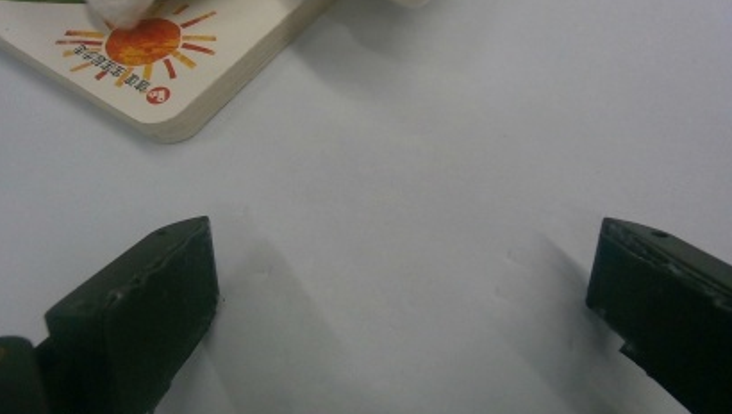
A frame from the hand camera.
(1) Give the 3D distance separating the point at (704, 140) and the point at (309, 138). No need to be exact.
Solution: 0.12 m
(2) How much further from the lens than the point at (707, 331) is the point at (329, 150)? No need to be exact.
Solution: 0.06 m
(3) which one closer to camera, the point at (524, 322) or the point at (18, 131)?
Solution: The point at (524, 322)
(4) How far back from the lens is the point at (188, 75)? No need to be exact.
Solution: 0.12 m
(5) How far apart, point to point, are the point at (188, 75) and the point at (524, 322)? No need to be exact.
Solution: 0.12 m
(6) I want to know how far the point at (309, 138) is from the camera. No need to be exact.
Solution: 0.12 m
